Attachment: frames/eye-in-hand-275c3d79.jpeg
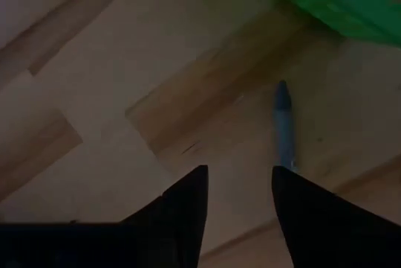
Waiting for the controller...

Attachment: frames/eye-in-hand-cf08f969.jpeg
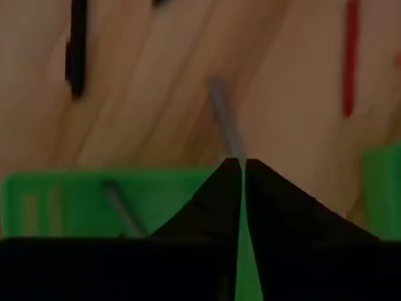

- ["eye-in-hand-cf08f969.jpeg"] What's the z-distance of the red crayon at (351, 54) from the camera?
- Roughly 0.245 m.
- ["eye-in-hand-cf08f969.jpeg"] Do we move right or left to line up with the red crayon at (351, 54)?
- Right.
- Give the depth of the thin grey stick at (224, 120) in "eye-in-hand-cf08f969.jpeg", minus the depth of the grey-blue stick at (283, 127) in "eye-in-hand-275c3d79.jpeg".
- 0.129 m.
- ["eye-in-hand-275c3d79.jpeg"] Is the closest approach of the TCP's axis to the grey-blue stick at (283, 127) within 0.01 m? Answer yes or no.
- No.
